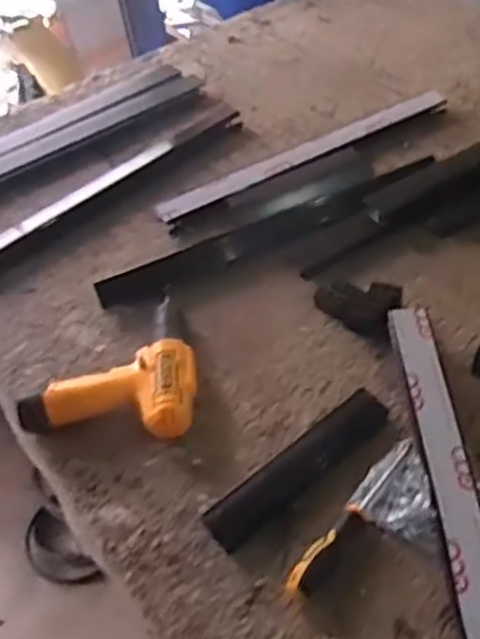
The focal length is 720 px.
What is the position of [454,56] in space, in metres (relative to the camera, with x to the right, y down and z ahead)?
(0.416, -0.510, 1.341)

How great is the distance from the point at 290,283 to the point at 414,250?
18.5 cm

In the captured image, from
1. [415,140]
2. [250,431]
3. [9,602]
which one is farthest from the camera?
[9,602]

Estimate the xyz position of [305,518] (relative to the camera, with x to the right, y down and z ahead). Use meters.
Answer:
(0.069, 0.205, 0.764)

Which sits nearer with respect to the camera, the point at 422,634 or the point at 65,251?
the point at 422,634

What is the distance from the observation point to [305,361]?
902mm

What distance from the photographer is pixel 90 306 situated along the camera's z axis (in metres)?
1.006

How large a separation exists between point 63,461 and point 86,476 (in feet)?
0.148

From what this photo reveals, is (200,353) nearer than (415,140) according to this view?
Yes

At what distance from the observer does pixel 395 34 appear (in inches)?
56.89

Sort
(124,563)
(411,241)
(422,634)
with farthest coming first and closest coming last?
1. (411,241)
2. (124,563)
3. (422,634)

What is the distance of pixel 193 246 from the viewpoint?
1.058m

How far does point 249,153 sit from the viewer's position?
1188 millimetres

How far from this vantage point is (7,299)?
103.1 cm

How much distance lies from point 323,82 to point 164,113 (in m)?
0.300

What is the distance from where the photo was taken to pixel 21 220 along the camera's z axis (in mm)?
1142

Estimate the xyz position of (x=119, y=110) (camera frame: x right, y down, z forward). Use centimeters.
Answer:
(-22.1, -38.5, 132.6)

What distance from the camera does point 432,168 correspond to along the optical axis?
1.087 metres

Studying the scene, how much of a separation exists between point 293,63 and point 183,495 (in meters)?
0.926

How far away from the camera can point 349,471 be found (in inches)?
30.99

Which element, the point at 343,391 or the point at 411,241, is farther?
the point at 411,241

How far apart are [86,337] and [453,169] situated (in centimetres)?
60.1

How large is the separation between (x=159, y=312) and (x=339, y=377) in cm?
24.3
